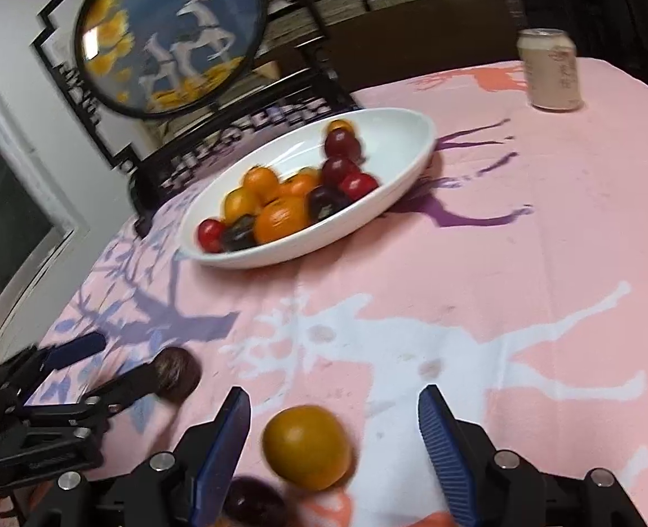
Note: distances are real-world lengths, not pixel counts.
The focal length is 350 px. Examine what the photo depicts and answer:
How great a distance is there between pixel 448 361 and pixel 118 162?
0.573 m

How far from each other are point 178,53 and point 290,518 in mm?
556

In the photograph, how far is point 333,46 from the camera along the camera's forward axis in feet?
3.358

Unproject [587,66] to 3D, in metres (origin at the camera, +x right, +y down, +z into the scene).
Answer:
(0.408, -0.333, 0.364)

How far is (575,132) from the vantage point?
243mm

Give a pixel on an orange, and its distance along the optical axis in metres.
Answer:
(307, 447), 0.118 metres

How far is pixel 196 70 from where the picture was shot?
437 millimetres

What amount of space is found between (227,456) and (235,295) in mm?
179

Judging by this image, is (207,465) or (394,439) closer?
(207,465)

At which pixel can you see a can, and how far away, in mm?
(550, 69), 259 mm

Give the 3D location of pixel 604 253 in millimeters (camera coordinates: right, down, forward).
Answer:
(155, -11, 147)

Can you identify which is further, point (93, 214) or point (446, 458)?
point (93, 214)

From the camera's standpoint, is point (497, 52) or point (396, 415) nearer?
point (396, 415)

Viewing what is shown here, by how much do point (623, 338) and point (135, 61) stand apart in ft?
2.020

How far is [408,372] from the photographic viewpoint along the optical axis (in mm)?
155

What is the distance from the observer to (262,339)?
212mm

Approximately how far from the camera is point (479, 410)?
4.93 inches

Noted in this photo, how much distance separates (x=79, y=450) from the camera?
107 millimetres

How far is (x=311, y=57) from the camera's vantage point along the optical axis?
0.447m

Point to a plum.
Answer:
[254, 506]
